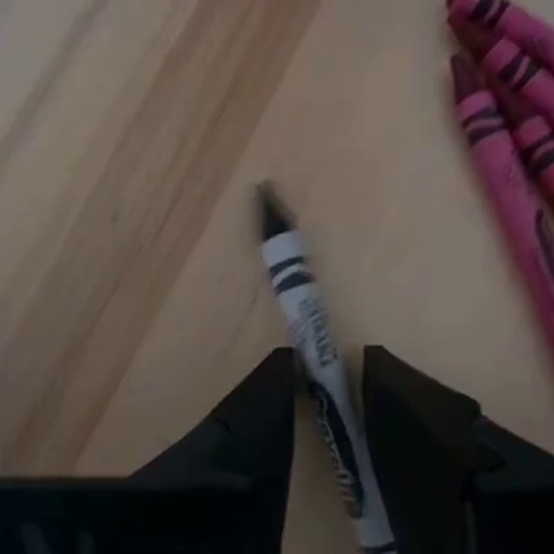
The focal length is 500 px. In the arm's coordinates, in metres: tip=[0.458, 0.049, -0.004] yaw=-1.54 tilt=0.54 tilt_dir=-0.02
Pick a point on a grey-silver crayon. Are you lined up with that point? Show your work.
Grey-silver crayon: at (308, 314)
Spot straight below the gripper: (334, 368)
Error right in the picture ≈ -0.007 m
Error up in the picture ≈ 0.010 m
Picture right, in the arm's axes = (cos(yaw), sin(yaw)) = (cos(-1.54), sin(-1.54)) = (0.031, -1.000)
Picture up, in the arm's axes = (-sin(yaw), cos(yaw)) = (1.000, 0.031)
Move = error right × picture right + error up × picture up = -0.007 × (0.031, -1.000) + 0.010 × (1.000, 0.031) = (0.010, 0.007) m
Target = tip + move = (0.458, 0.049) + (0.010, 0.007) = (0.468, 0.056) m
Distance to move = √(0.010² + 0.007²) = 0.012 m
Lined up (within 0.02 m)? 0.012 < 0.02, so yes
